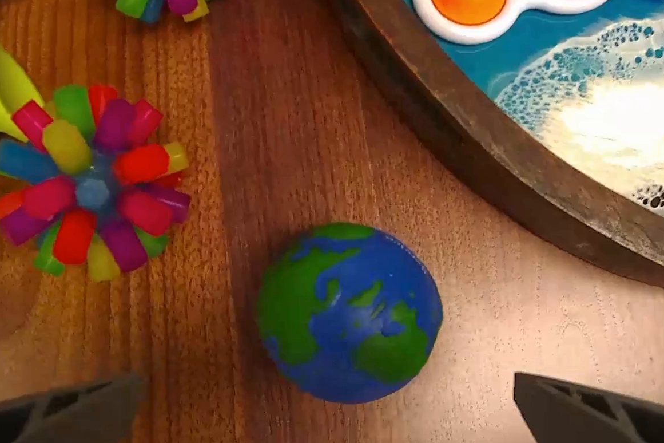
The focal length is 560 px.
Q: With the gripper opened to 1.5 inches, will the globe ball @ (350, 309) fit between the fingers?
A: No
